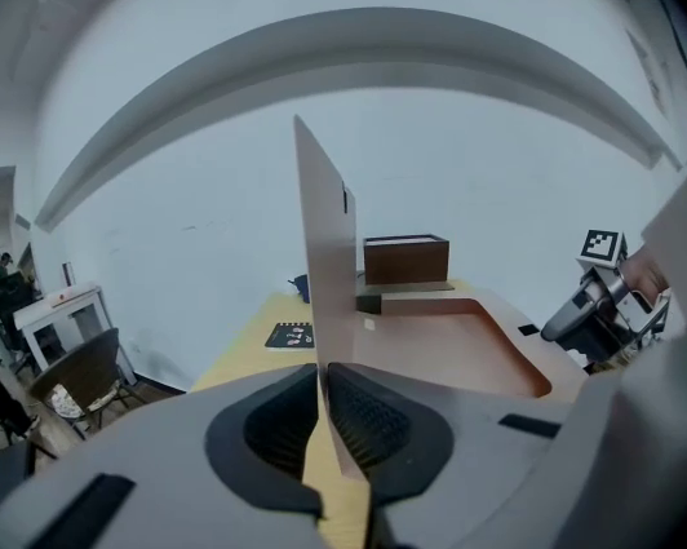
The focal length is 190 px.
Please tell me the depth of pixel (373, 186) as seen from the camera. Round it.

I'd estimate 21 inches.

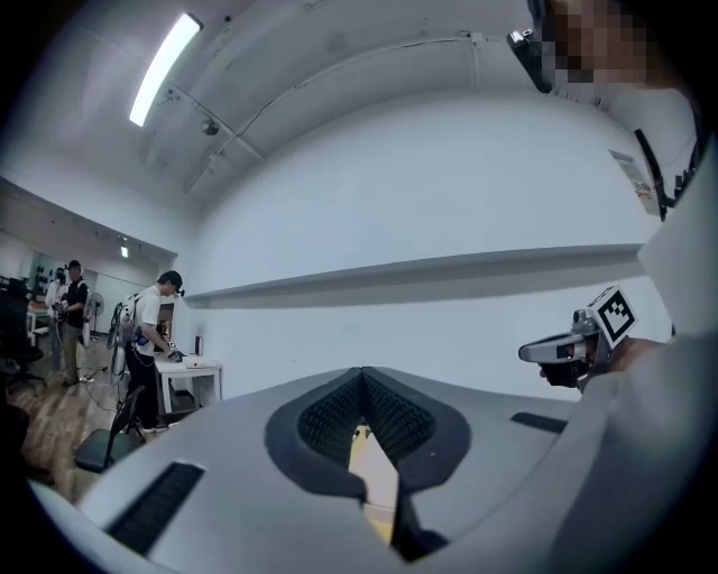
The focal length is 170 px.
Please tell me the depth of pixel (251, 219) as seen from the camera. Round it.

I'd estimate 50 inches.

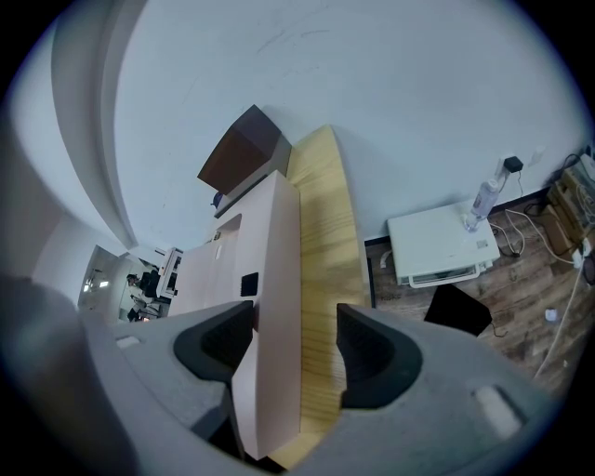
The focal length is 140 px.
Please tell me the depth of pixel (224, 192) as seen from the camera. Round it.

I'd estimate 14 inches.

